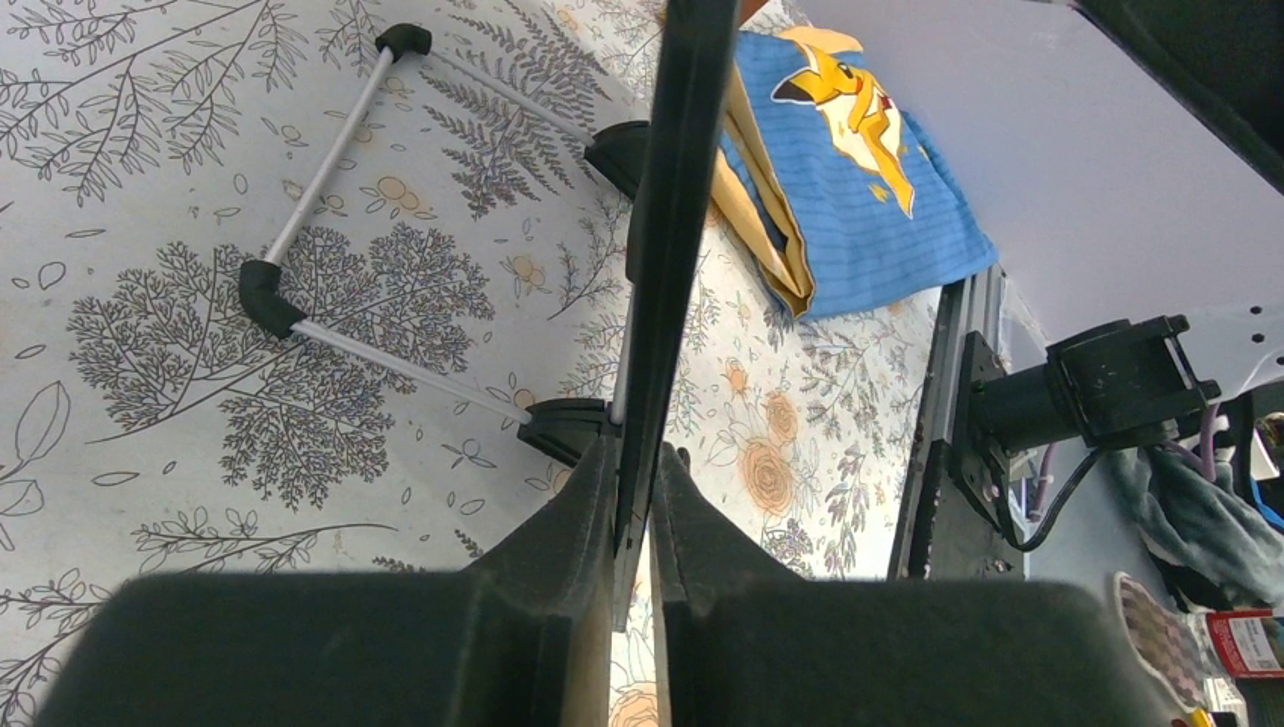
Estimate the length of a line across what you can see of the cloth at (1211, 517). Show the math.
Actual span ~ 9.3 cm
Opposite edges: (1167, 552), (1237, 497)
Apparent span = sqrt((1237 - 1167)**2 + (552 - 497)**2) = 89 px
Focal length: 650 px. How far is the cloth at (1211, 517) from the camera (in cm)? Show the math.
Distance from the camera = focal length * actual span / apparent span = 650 * 9.3 / 89 = 67.9 cm
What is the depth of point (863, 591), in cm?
3.3
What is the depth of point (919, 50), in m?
0.681
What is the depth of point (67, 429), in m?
0.160
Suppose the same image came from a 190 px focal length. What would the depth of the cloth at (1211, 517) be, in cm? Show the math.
Distance from the camera = focal length * actual span / apparent span = 190 * 9.3 / 89 = 19.9 cm
